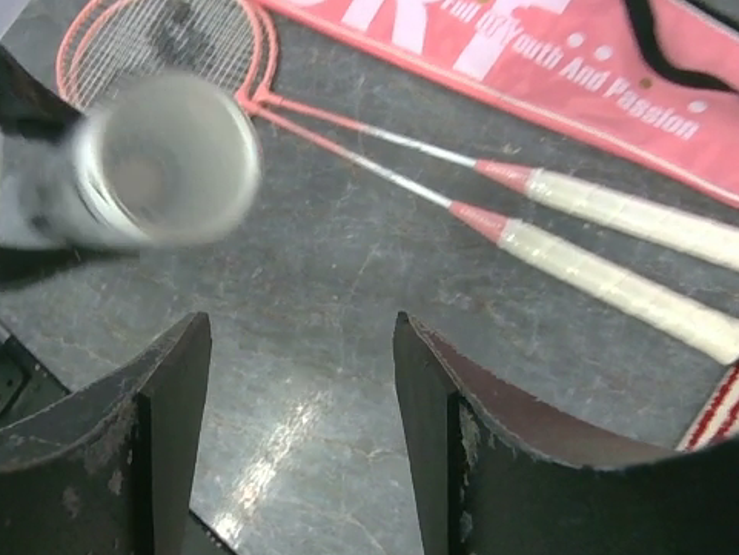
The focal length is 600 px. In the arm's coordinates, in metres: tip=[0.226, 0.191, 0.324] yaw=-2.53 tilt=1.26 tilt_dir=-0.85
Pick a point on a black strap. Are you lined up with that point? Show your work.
Black strap: at (652, 43)
Going straight down, the gripper lands at: (440, 425)
Offset right in the image ~ 0.183 m
Offset up in the image ~ 0.265 m
Image right, in the arm's axes = (cos(yaw), sin(yaw)) = (cos(-2.53), sin(-2.53)) = (-0.819, -0.574)
Image up, in the arm's axes = (-sin(yaw), cos(yaw)) = (0.574, -0.819)
Move = offset right * image right + offset up * image up = 0.183 * (-0.819, -0.574) + 0.265 * (0.574, -0.819) = (0.002, -0.322) m
New position = tip + move = (0.226, 0.191) + (0.002, -0.322) = (0.228, -0.131) m
Distance to move = sqrt(0.002**2 + (-0.322)**2) = 0.322 m
Lined up (within 0.02 m)? 0.322 >= 0.02, so no
